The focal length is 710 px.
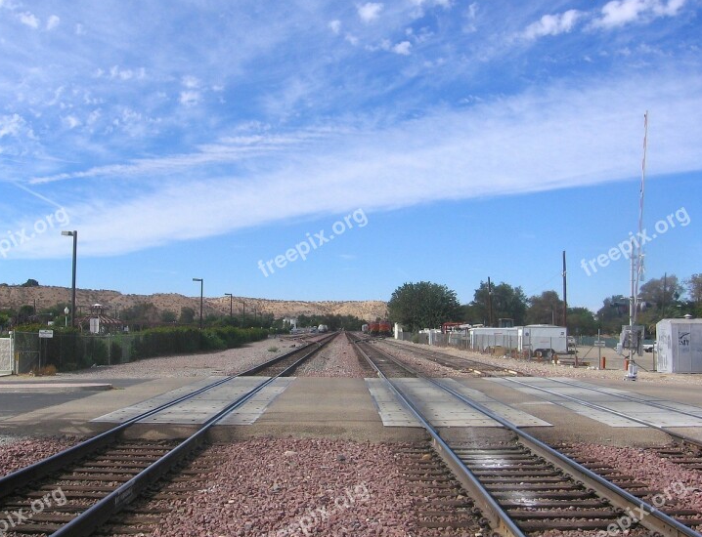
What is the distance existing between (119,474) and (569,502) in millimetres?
5685

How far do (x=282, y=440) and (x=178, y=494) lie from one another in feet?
12.3

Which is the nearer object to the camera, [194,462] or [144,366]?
[194,462]

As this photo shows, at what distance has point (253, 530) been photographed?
685 centimetres

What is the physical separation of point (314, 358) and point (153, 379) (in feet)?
67.0

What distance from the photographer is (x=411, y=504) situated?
7.89 m

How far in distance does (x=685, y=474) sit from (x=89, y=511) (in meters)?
7.52

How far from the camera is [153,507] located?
304 inches

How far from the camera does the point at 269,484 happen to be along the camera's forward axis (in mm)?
8786

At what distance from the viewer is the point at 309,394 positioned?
61.2ft

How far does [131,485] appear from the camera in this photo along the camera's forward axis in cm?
795

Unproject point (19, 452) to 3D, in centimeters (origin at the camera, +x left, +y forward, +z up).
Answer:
(502, 1070, -279)

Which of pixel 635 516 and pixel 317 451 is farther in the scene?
pixel 317 451

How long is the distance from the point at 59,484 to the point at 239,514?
2798mm

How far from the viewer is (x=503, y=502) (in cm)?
794

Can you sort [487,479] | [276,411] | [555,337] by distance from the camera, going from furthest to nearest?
1. [555,337]
2. [276,411]
3. [487,479]

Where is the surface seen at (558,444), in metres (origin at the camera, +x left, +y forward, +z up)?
(-3.42, 11.80, -2.91)

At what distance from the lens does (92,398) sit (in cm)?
1765

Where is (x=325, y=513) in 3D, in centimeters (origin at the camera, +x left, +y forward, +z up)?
(27, 747, -257)

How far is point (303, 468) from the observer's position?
32.0 feet

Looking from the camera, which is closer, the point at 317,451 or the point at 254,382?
the point at 317,451

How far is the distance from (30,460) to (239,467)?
121 inches

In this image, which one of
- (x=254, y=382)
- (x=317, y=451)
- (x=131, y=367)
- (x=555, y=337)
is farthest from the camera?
(x=555, y=337)
